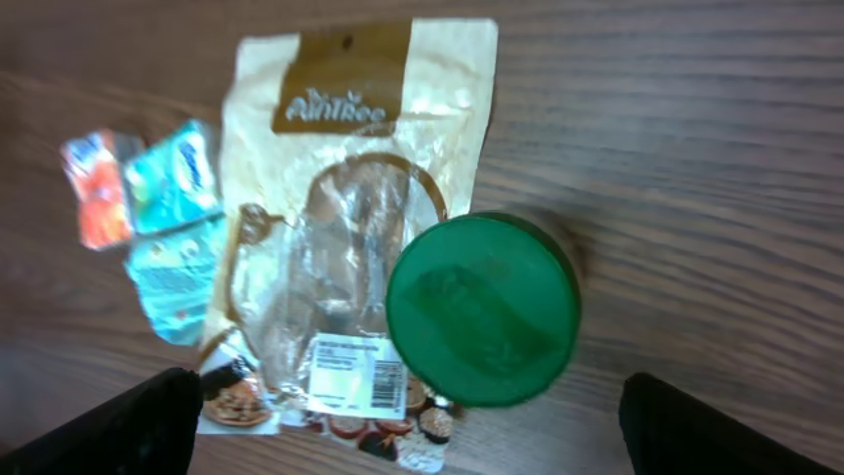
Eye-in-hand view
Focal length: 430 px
quick check: the barcode label at pixel <356, 372> left or right of the tool tip

Left.

How far is the tan pouch at pixel <356, 198> from where the fingertips are?

138 millimetres.

Verify: TCP axis passes within 50 millimetres of the green-lidded jar at pixel <482, 308>.

Yes.

